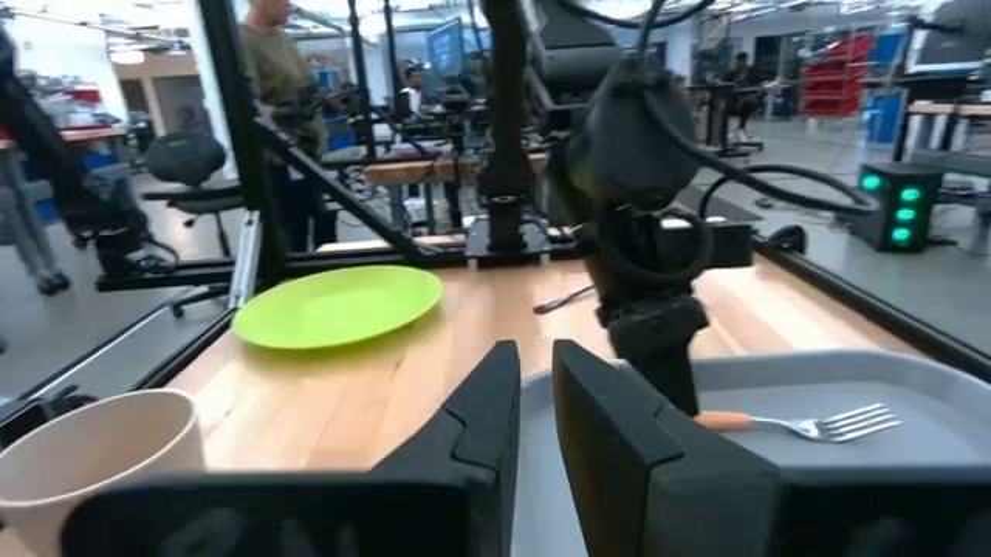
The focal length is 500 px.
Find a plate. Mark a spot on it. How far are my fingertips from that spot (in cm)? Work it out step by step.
Where the fingertips would meet: pixel (541, 361), depth ≈ 10.9 cm
Plate: pixel (335, 308), depth ≈ 63.9 cm
Forward = object depth - fingertip depth = 63.9 - 10.9 = 53.0 cm
Right of the fingertips ≈ -21.2 cm
Down from the fingertips ≈ 2.3 cm
Straight-line distance = √(forward² + right² + down²) = √(53.0² + (-21.2)² + 2.3²) = 57.1 cm
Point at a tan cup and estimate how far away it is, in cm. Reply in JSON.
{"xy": [129, 438], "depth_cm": 26.2}
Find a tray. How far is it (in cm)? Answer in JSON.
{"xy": [813, 384], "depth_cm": 40.9}
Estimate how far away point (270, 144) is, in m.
0.733
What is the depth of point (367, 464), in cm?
36.2
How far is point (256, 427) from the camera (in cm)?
41.5
